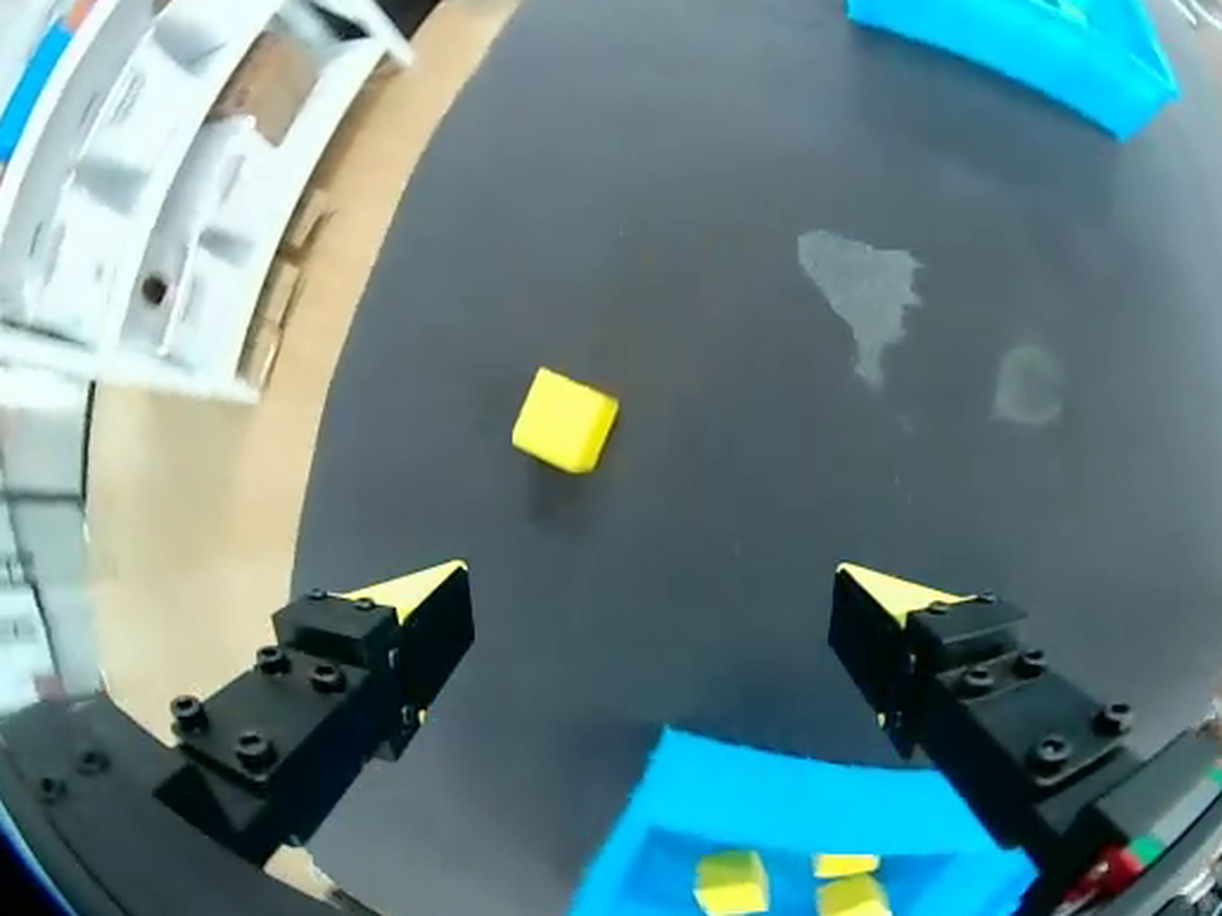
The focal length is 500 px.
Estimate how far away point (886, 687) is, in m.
0.08
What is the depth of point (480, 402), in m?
0.23
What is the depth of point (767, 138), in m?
0.23
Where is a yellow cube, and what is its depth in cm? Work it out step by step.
Position in the image: (565, 416)
Edges: (548, 460), (581, 384)
Span in the image = sqrt((581 - 548)^2 + (460 - 384)^2) = 83 px
True span ≈ 3.3 cm
Depth = focal length * true span / span in the image = 500 * 3.3 / 83 = 19.9 cm
